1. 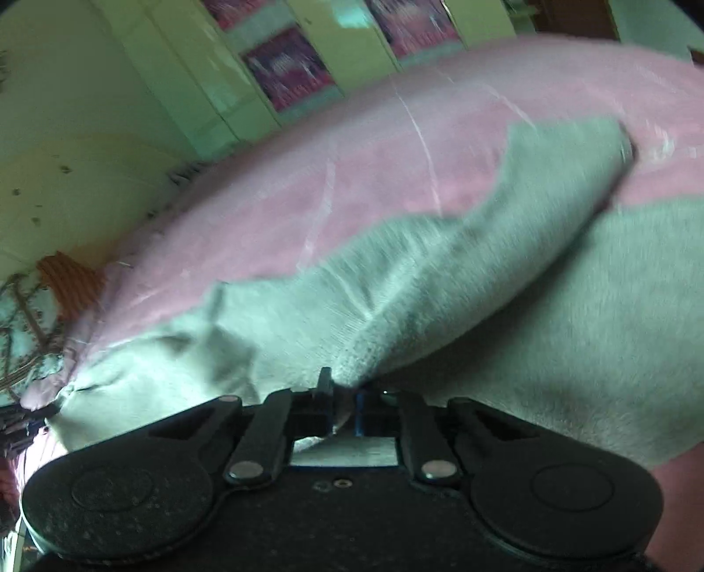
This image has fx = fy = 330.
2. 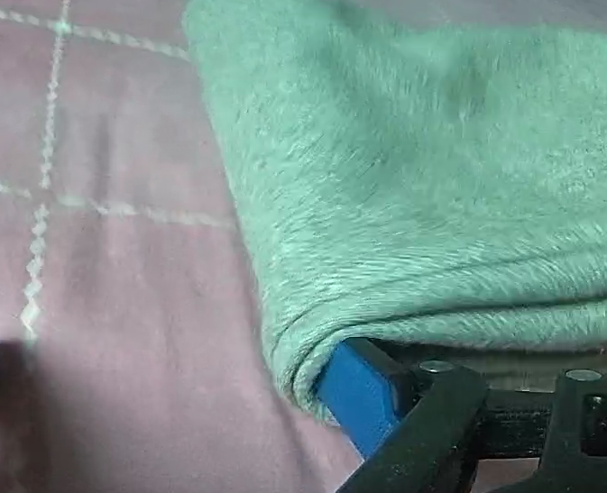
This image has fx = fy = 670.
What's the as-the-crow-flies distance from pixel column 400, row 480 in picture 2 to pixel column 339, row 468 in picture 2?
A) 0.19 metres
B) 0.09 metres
B)
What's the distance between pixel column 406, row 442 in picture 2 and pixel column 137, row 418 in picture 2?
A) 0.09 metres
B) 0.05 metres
A)
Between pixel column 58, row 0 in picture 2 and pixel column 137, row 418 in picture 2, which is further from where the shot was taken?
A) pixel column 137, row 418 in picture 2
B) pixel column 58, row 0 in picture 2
B)
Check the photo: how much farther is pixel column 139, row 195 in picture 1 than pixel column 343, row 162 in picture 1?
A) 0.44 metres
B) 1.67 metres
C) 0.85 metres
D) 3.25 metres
C)
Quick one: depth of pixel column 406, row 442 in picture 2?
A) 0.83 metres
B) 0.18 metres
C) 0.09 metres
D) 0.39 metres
C)
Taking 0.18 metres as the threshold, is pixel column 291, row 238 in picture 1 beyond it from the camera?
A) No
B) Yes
B)
